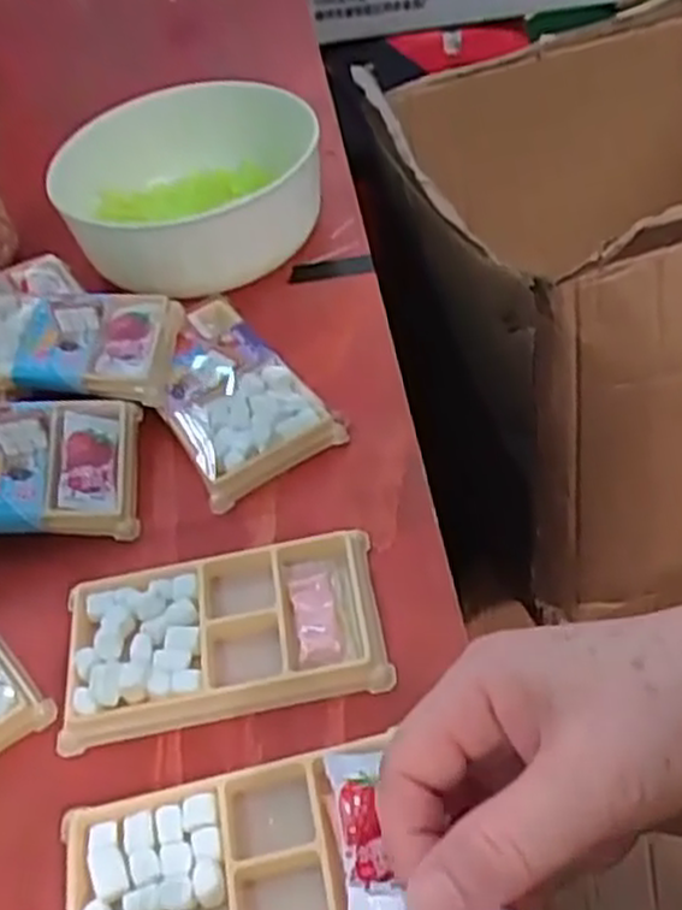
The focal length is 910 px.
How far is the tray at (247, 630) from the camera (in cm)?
39.4
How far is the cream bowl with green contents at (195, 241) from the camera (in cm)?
56.9
